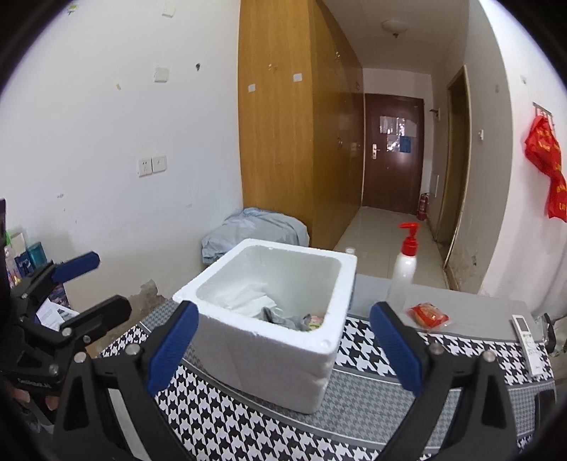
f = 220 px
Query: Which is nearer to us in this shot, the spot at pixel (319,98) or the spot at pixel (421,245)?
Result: the spot at pixel (319,98)
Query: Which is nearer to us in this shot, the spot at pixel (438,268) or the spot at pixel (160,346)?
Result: the spot at pixel (160,346)
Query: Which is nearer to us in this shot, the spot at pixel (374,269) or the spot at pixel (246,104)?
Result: the spot at pixel (246,104)
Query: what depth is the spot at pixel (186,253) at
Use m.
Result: 1.28 m
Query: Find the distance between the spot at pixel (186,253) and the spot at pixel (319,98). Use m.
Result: 1.35 m
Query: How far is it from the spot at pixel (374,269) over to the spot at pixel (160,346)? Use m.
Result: 2.04 m
